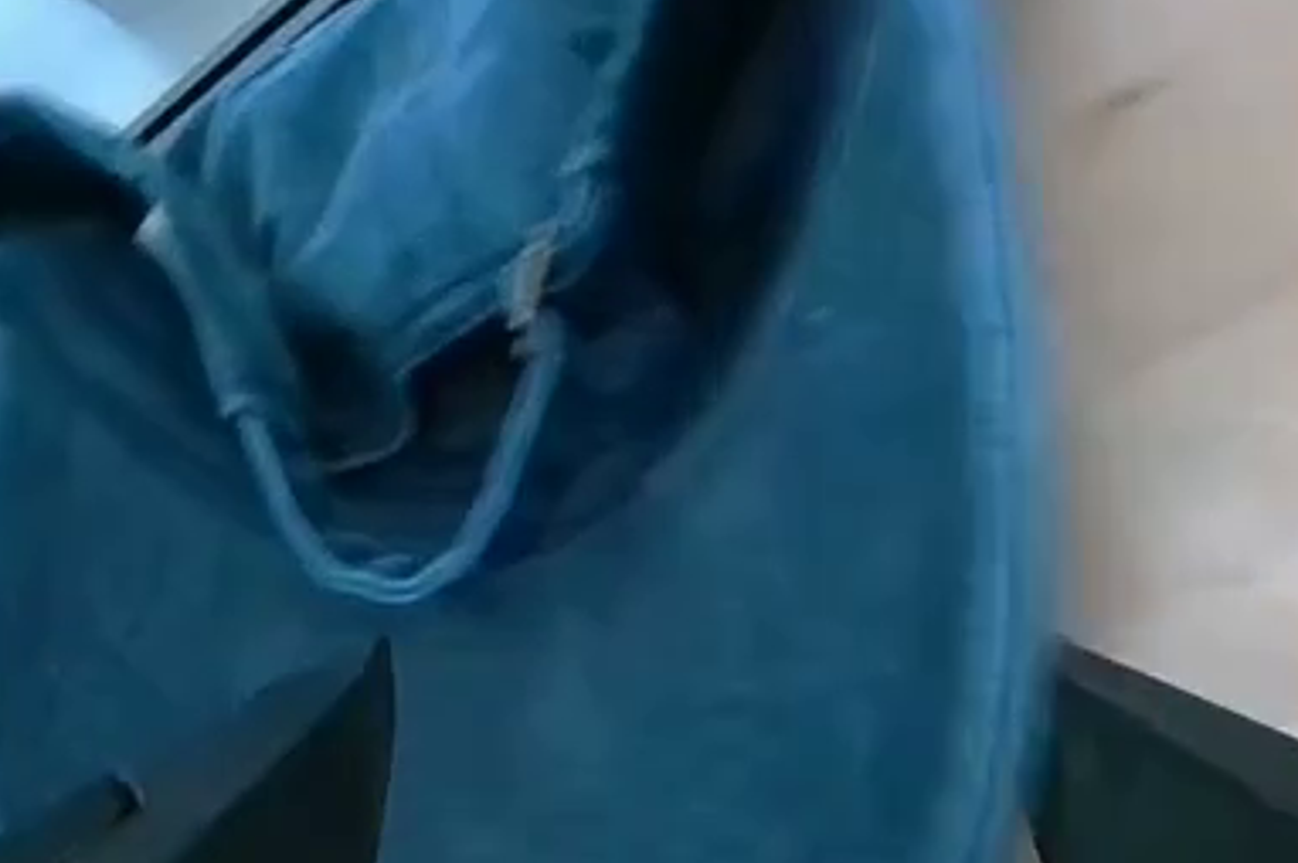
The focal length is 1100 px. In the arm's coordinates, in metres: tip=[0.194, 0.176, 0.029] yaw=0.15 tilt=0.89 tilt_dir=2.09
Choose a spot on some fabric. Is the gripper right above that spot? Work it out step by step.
Fabric: at (722, 667)
Going straight down, the gripper lands at: (764, 728)
Gap right in the picture ≈ -0.005 m
Gap up in the picture ≈ 0.009 m
Picture right, in the arm's axes = (cos(yaw), sin(yaw)) = (cos(0.15), sin(0.15)) = (0.989, 0.149)
Picture up, in the arm's axes = (-sin(yaw), cos(yaw)) = (-0.149, 0.989)
Move = gap right × picture right + gap up × picture up = -0.005 × (0.989, 0.149) + 0.009 × (-0.149, 0.989) = (-0.006, 0.008) m
Target = tip + move = (0.194, 0.176) + (-0.006, 0.008) = (0.188, 0.184) m
Length of the move = √((-0.006)² + 0.008²) = 0.010 m
Lined up (within 0.02 m)? 0.010 < 0.02, so yes
